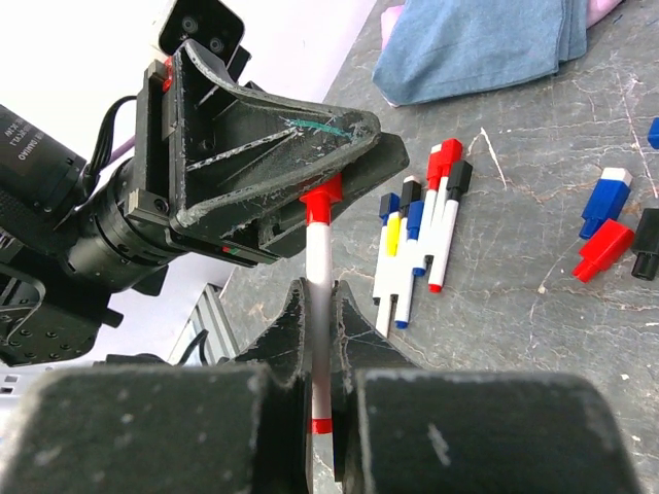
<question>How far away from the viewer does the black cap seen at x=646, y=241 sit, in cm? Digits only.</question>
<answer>19</answer>
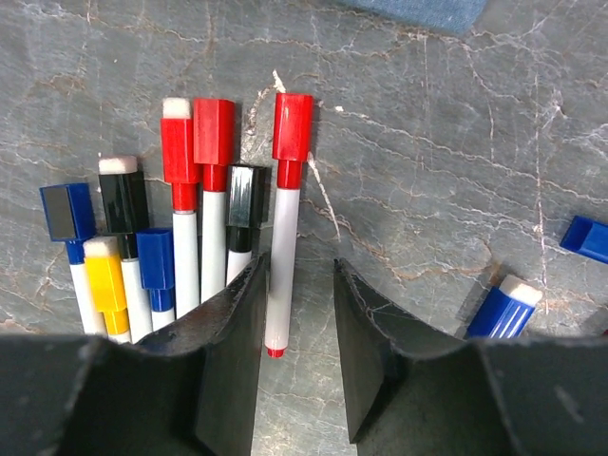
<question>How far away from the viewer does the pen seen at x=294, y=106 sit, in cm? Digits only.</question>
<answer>13</answer>
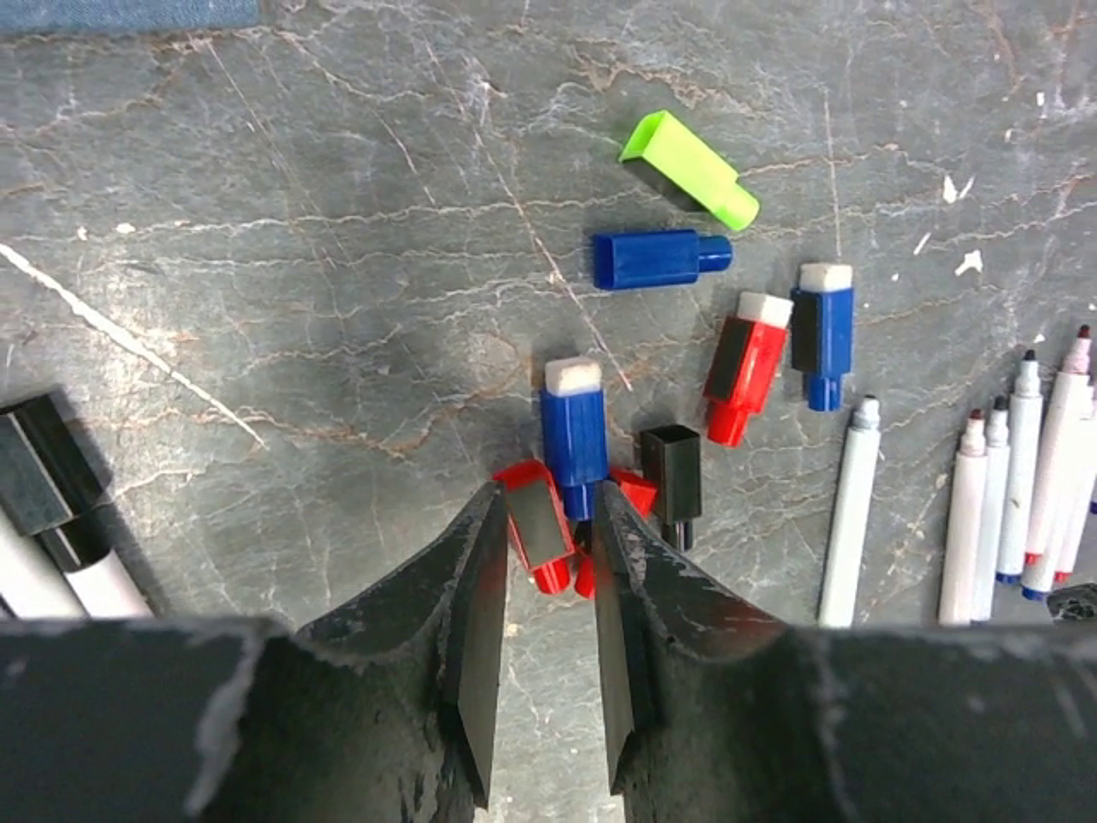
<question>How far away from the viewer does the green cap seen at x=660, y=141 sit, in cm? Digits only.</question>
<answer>15</answer>
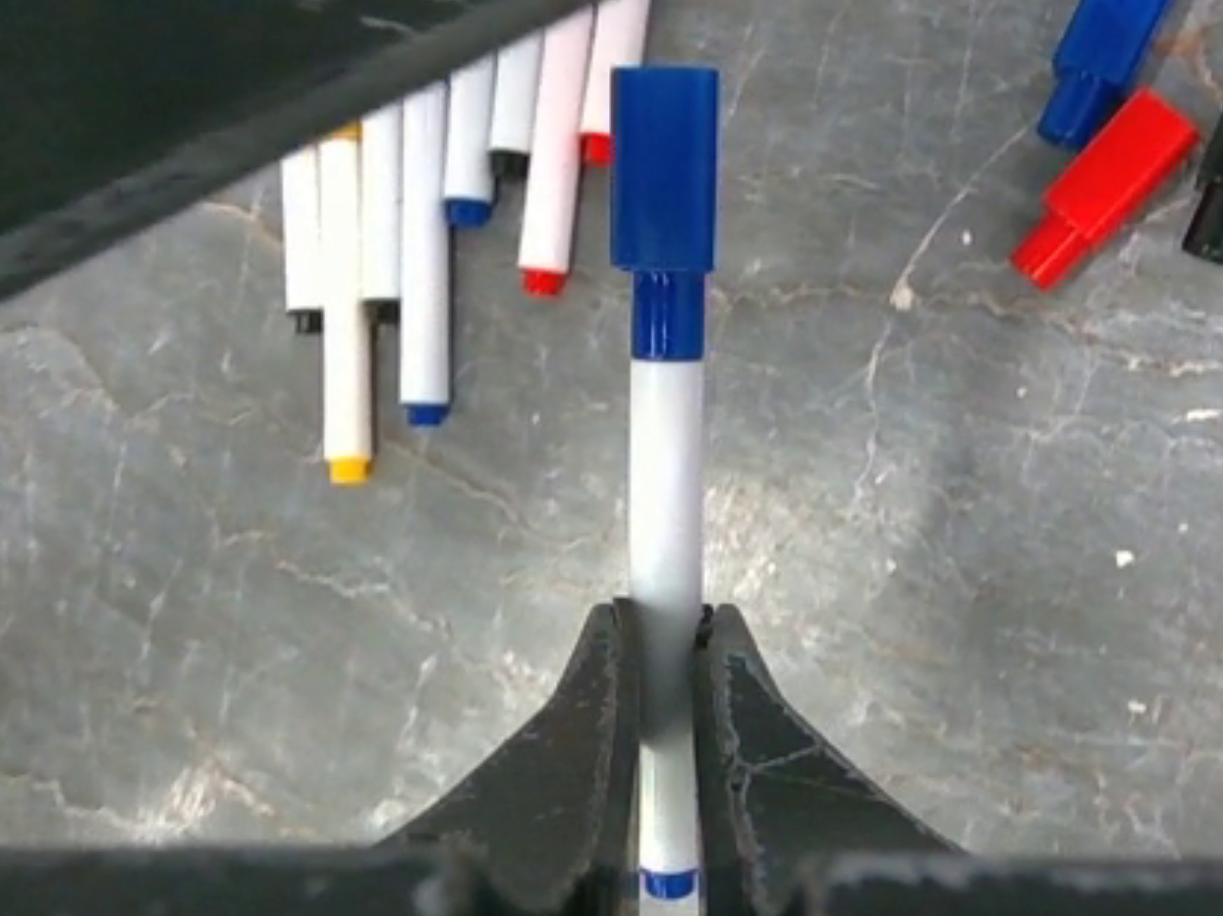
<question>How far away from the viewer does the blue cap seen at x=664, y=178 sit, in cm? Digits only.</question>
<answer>13</answer>
